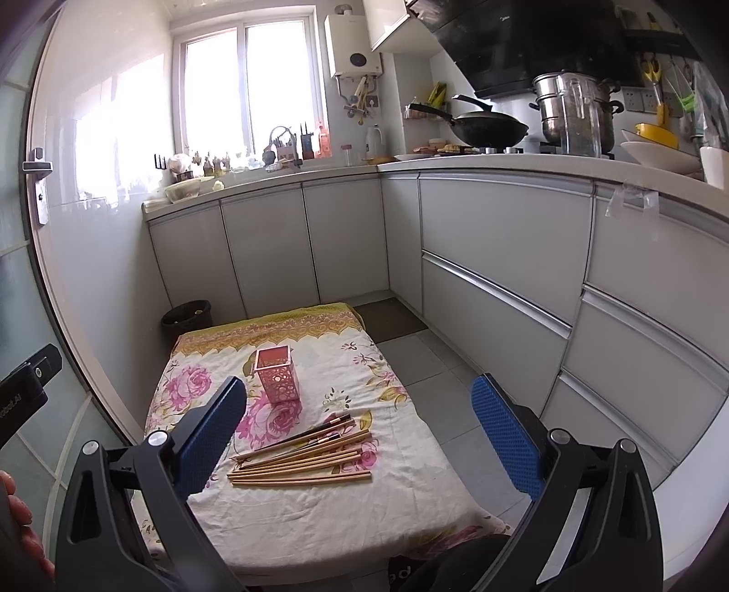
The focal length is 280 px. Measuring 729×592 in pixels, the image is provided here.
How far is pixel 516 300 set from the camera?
683 mm

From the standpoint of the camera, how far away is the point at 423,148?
1.493 metres

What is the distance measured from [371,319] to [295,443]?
1051 mm

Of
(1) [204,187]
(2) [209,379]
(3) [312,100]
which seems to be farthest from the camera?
(3) [312,100]

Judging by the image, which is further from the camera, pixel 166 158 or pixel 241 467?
pixel 166 158

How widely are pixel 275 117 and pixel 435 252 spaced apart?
1.513 meters

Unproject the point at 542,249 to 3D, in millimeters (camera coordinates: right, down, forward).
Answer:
(430, -121, 552)

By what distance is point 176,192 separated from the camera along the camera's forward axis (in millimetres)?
1209

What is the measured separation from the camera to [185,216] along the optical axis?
1110 millimetres

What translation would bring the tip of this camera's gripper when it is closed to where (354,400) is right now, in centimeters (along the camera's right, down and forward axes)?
(-1.2, 17.0, 43.0)

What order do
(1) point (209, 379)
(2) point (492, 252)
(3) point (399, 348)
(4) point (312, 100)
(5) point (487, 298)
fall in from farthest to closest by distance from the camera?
(4) point (312, 100)
(3) point (399, 348)
(5) point (487, 298)
(2) point (492, 252)
(1) point (209, 379)

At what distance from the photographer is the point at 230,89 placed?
141.6 cm

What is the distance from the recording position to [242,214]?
1209 mm

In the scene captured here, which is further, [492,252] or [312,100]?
[312,100]

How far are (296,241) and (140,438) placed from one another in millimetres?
1099

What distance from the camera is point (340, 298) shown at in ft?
5.088

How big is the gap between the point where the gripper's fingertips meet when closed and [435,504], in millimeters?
343

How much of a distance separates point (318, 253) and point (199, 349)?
2.637 feet

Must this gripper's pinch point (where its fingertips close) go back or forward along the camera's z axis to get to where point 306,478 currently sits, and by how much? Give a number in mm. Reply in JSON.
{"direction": "forward", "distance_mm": 259}

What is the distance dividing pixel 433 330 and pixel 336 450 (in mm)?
914

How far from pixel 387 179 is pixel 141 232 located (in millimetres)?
1215

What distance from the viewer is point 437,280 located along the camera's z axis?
42.46 inches

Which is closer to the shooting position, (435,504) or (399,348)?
(435,504)

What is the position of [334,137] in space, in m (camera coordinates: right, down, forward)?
(-0.171, -1.107, 1.669)

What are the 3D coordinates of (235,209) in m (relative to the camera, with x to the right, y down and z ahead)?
(-0.583, -0.433, 1.188)

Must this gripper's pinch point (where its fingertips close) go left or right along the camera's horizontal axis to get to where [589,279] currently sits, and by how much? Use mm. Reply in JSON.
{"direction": "right", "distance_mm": 475}

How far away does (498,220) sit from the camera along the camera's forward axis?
2.212 ft
